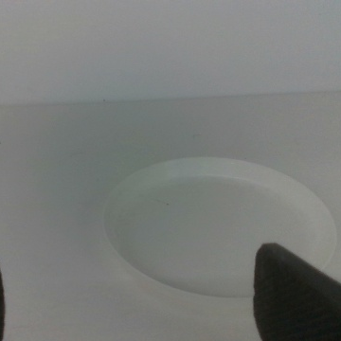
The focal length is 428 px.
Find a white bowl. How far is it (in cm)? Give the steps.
Pixel: (220, 224)
Opposite edges: (105, 227), (335, 227)
Span in pixels = 335 − 105 = 230 px
Real span ≈ 18.8 cm
Distance = focal length × real span ÷ span in pixels = 428 × 18.8 ÷ 230 = 35.0 cm
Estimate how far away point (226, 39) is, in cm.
58.5
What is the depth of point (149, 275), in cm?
32.8
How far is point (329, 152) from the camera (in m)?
0.482
